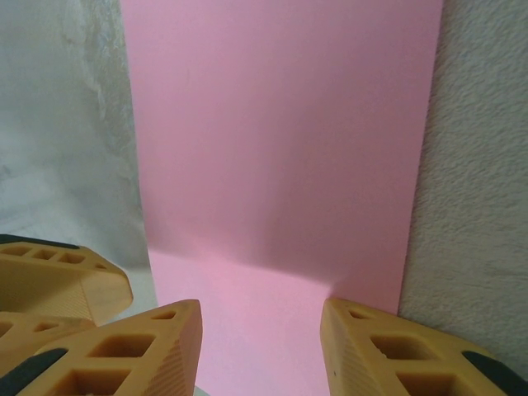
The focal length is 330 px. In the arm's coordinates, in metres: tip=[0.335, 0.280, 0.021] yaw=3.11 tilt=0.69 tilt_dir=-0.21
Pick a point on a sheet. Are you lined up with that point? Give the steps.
Sheet: at (280, 148)
Where the gripper would land, going straight down: (286, 295)
Gap right in the image ≈ -0.001 m
Gap up in the image ≈ 0.046 m
Image right, in the arm's axes = (cos(yaw), sin(yaw)) = (cos(3.11), sin(3.11)) = (-1.000, 0.032)
Image up, in the arm's axes = (-sin(yaw), cos(yaw)) = (-0.032, -1.000)
Move = gap right × image right + gap up × image up = -0.001 × (-1.000, 0.032) + 0.046 × (-0.032, -1.000) = (0.000, -0.046) m
Goal = tip + move = (0.335, 0.280) + (0.000, -0.046) = (0.335, 0.234) m
Length of the move = √(0.000² + (-0.046)²) = 0.046 m
Lined up (within 0.02 m)? 0.046 ≥ 0.02, so no
